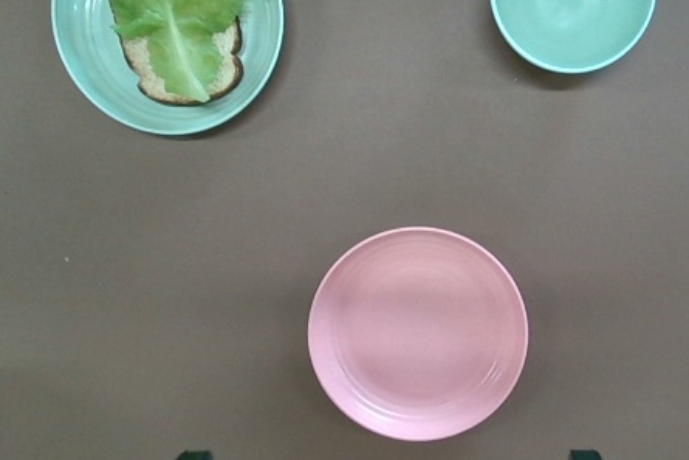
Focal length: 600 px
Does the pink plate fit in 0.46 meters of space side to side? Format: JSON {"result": true}
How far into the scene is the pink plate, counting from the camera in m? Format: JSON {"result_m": 0.559}
